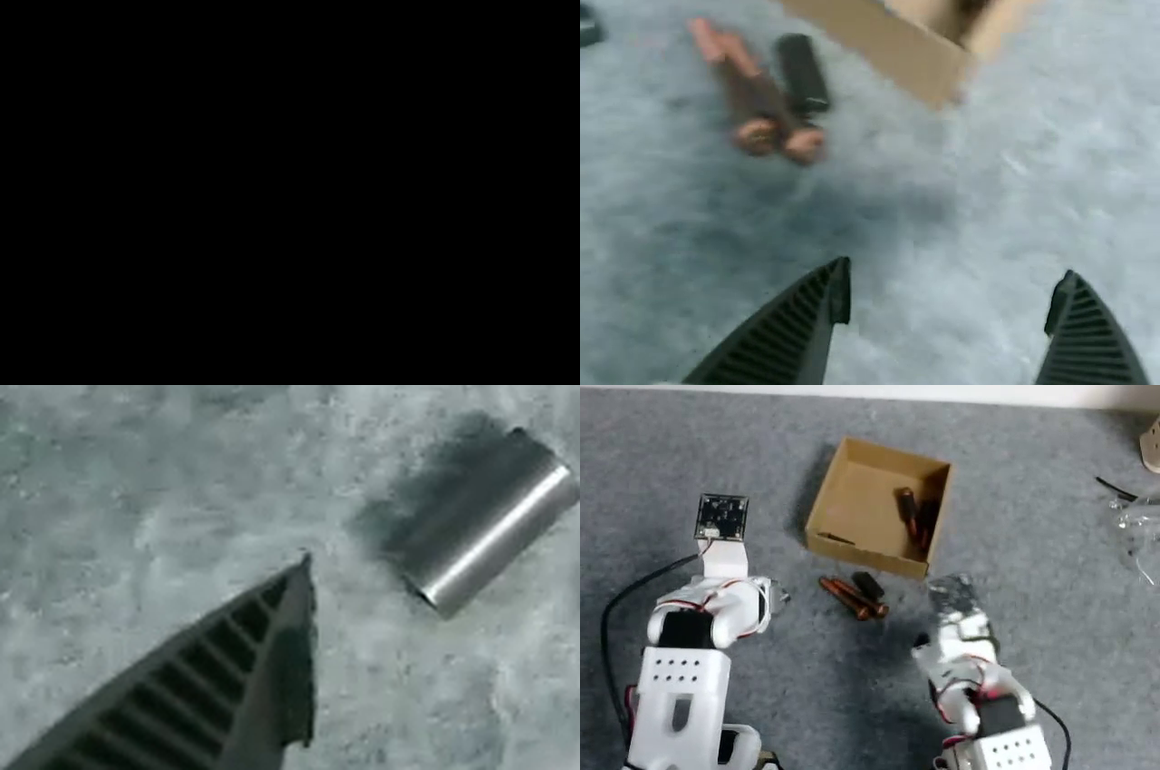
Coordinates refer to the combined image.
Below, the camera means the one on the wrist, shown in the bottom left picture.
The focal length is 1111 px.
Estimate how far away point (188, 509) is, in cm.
20.5
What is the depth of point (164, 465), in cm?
20.7
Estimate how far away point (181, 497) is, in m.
0.205
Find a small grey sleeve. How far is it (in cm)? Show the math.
Location: (482, 519)
Endpoints: (417, 591), (554, 454)
Size in pixels = sqrt((554 - 417)^2 + (591 - 454)^2) = 194 px
True size: about 3.4 cm
Distance from the camera = focal length * true size / size in pixels = 1111 * 3.4 / 194 = 19.5 cm
